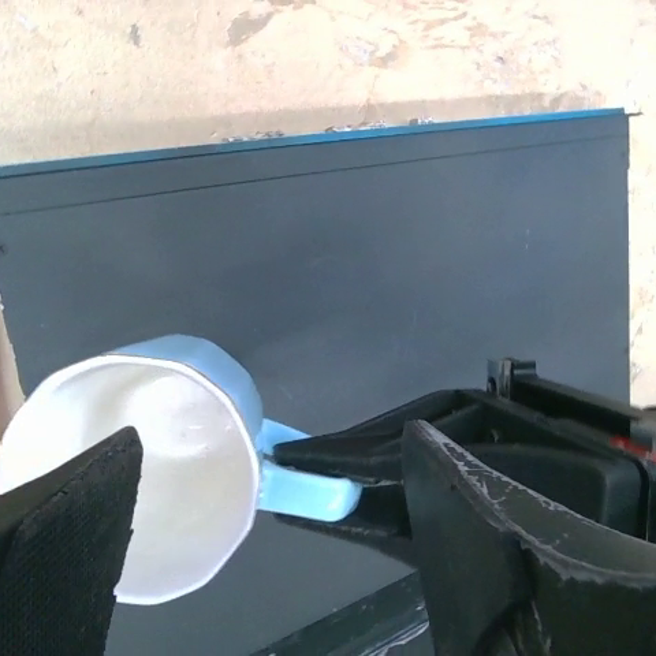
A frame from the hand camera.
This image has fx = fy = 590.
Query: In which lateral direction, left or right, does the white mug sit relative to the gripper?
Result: left
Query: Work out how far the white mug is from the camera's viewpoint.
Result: 8.5 in
